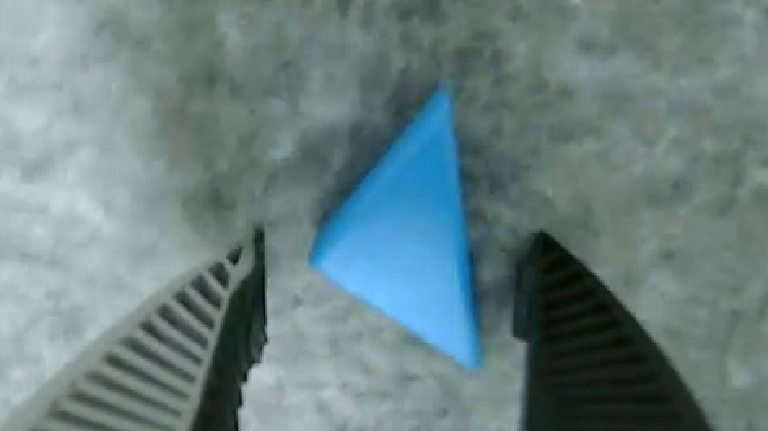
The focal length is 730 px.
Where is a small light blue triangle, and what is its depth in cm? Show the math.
Position in the image: (402, 241)
Opposite edges: (312, 247), (466, 228)
Apparent size = √((466 - 312)² + (247 - 228)²) = 155 px
Physical size ≈ 2.5 cm
Distance = focal length · physical size / apparent size = 730 · 2.5 / 155 = 11.8 cm
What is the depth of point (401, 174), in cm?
11.2
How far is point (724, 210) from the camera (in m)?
0.121
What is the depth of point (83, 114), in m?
0.119
